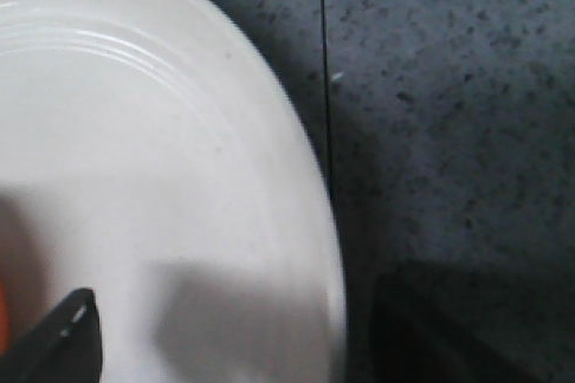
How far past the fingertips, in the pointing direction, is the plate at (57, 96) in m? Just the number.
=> 0.068
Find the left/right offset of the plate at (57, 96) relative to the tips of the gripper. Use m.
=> 0.054 left
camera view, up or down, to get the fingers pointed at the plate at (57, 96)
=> up
